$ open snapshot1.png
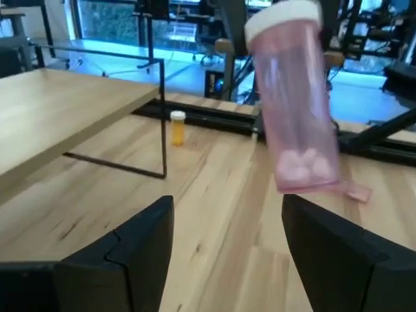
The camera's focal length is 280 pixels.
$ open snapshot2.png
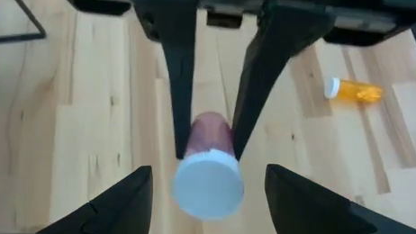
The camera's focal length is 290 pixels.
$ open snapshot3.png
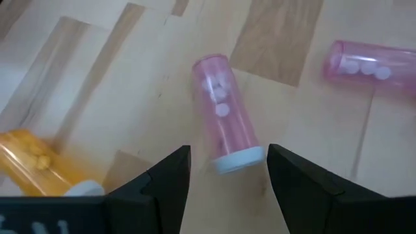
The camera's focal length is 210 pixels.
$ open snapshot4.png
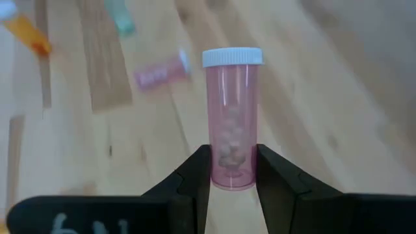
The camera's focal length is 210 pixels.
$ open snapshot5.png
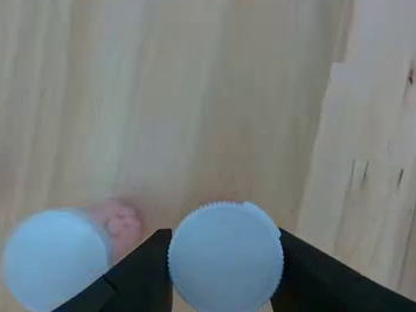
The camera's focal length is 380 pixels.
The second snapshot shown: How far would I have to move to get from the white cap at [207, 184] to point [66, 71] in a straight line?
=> 0.351 metres
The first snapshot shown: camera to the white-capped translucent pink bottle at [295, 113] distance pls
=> 0.092 metres
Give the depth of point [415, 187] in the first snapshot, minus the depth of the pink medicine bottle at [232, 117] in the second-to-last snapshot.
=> 0.374 metres
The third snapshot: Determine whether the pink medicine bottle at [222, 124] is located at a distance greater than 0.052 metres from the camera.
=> yep
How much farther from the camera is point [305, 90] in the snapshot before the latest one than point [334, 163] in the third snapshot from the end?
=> 0.129 metres
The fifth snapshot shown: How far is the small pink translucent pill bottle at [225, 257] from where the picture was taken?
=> 0.085 metres
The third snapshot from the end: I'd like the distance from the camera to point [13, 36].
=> 0.156 metres
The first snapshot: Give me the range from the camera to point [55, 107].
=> 0.282 metres
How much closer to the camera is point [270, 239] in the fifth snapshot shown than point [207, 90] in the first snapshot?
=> 2.569 metres
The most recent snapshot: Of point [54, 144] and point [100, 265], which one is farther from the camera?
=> point [54, 144]
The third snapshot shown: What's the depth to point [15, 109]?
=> 0.141 metres
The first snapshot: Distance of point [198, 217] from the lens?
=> 0.371 metres
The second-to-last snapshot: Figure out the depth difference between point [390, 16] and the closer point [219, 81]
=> 0.209 metres
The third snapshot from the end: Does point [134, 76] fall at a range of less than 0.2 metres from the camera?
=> yep
